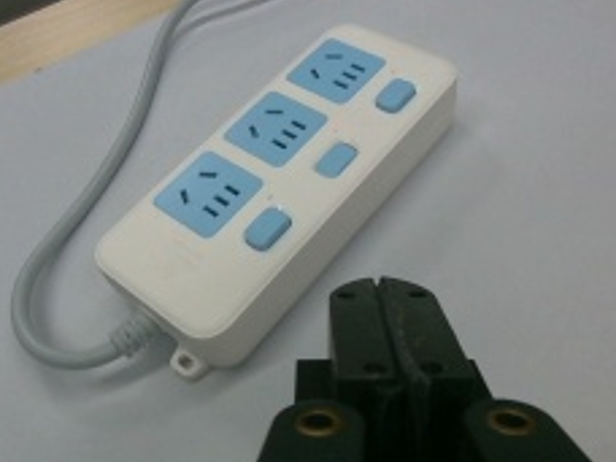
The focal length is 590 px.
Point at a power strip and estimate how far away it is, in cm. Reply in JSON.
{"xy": [231, 236], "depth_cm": 22.4}
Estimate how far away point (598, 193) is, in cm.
25.3
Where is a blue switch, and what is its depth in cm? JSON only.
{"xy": [268, 228], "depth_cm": 22.1}
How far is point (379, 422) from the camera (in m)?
0.082
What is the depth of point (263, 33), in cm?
33.3
